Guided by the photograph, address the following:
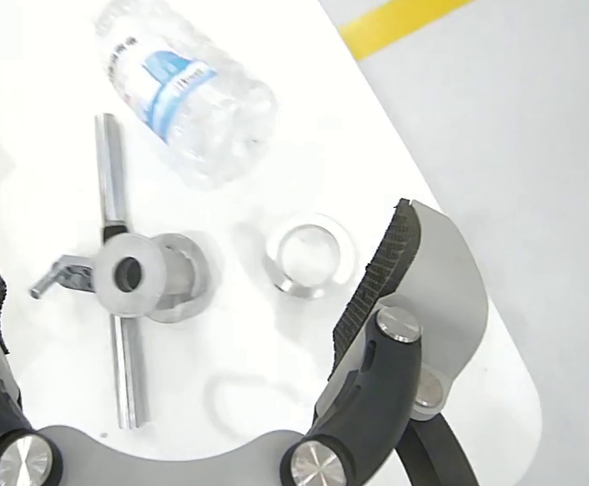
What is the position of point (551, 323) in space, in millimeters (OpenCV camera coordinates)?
(416, 131, 772)

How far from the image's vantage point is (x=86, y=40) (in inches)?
12.50

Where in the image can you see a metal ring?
[309, 255]

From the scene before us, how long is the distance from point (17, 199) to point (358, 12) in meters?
0.843

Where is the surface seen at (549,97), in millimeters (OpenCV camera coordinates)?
(472, -271, 822)

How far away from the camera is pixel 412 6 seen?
0.875 meters

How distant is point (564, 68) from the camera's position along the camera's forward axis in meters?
0.826

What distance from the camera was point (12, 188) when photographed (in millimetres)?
314

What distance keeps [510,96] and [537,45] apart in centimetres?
12.3

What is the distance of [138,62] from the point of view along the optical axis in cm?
23.0

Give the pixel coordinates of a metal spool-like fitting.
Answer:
(146, 277)

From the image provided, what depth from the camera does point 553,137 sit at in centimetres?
81.2

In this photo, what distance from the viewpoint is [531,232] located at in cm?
79.4

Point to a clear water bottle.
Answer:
[185, 88]

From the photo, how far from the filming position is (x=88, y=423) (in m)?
0.284
